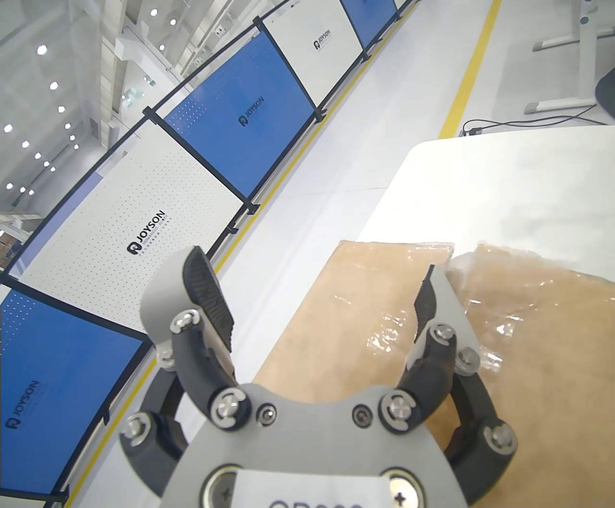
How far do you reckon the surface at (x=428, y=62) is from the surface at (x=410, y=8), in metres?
2.434m
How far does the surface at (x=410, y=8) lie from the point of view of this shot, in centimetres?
325.9cm
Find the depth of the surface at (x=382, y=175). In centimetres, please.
151.8cm
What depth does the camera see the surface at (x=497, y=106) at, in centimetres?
126.9cm
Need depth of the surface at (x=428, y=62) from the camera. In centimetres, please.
203.2cm
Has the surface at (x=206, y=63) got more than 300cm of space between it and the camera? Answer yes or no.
no
